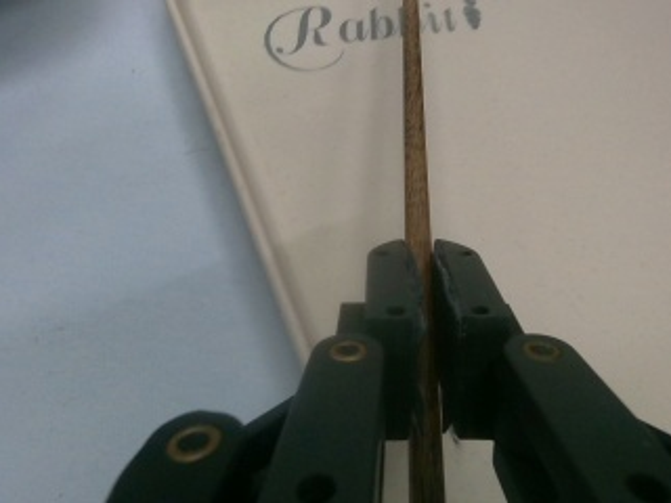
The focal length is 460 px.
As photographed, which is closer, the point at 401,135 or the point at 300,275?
the point at 300,275

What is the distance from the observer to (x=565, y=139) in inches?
6.95

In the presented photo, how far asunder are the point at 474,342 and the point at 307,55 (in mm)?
134

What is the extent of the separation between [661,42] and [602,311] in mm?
163

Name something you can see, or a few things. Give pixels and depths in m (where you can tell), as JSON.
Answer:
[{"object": "chopstick", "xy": [414, 135]}, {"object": "tray", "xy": [611, 189], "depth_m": 0.170}]

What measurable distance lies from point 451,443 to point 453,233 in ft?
0.219

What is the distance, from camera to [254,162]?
146 millimetres

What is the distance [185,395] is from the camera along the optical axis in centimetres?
11.8

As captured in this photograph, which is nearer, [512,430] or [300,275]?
[512,430]

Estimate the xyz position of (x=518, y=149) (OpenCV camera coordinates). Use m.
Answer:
(0.071, -0.039, 0.170)

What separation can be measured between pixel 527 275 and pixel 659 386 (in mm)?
56

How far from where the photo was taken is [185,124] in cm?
15.1

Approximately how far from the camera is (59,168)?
0.137 metres

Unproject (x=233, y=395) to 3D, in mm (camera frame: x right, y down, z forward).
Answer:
(-26, 37, 120)

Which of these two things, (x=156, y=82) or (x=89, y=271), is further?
(x=156, y=82)

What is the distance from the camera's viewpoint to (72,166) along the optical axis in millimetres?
138

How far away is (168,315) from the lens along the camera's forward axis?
12.6cm

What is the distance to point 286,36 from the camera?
0.562 ft
